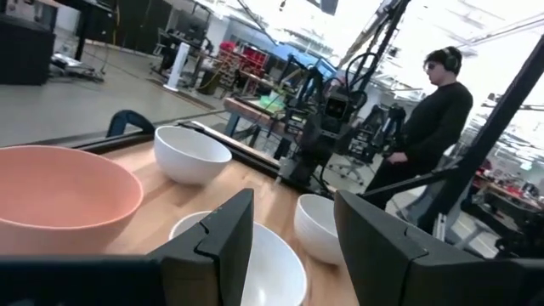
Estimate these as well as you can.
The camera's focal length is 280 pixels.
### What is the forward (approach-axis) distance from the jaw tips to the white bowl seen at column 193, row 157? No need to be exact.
34 centimetres

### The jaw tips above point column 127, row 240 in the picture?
yes

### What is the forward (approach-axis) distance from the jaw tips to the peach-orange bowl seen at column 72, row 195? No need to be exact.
20 centimetres

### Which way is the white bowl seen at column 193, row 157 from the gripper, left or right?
left

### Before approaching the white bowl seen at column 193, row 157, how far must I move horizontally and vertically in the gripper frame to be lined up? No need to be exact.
left: 15 centimetres, down: 11 centimetres

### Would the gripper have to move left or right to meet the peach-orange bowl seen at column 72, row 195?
left

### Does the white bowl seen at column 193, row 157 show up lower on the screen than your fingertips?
no

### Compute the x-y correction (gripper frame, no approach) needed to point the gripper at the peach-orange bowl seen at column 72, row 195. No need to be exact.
left: 26 centimetres, down: 11 centimetres

